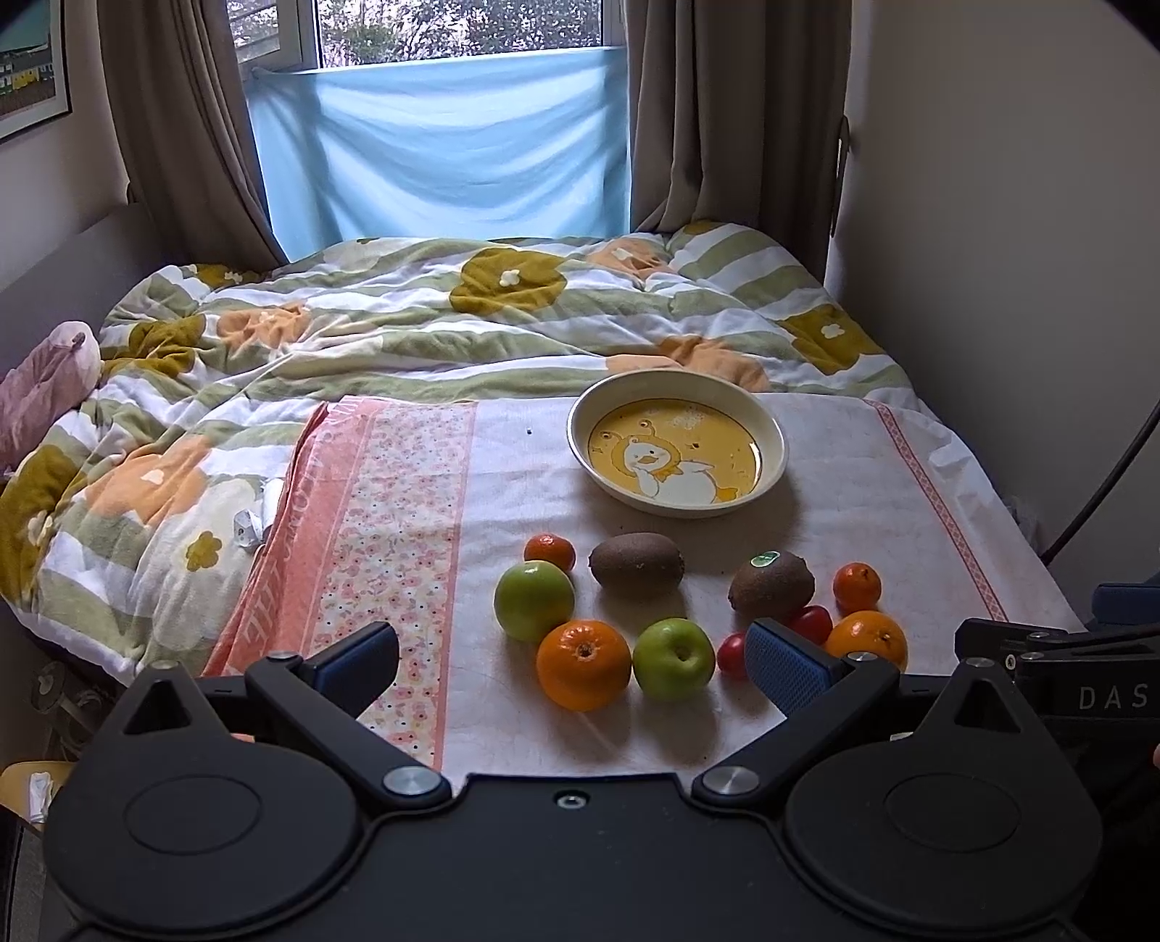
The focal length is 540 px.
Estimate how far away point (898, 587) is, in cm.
39.1
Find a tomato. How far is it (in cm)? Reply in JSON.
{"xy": [731, 656], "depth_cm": 33.6}
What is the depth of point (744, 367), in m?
0.901
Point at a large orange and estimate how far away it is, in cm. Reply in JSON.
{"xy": [581, 659], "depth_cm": 31.3}
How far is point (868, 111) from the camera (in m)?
1.010
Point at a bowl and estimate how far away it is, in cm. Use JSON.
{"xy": [650, 453], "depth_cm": 49.6}
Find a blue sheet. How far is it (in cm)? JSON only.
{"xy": [517, 142], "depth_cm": 136.3}
